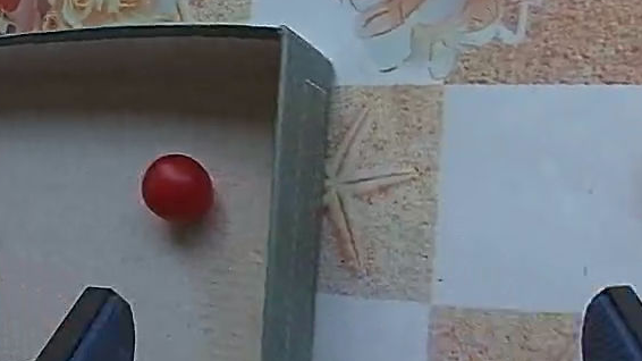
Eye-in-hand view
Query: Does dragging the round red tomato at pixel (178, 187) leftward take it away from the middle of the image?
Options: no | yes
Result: yes
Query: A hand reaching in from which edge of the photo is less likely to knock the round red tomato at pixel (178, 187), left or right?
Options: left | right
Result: right
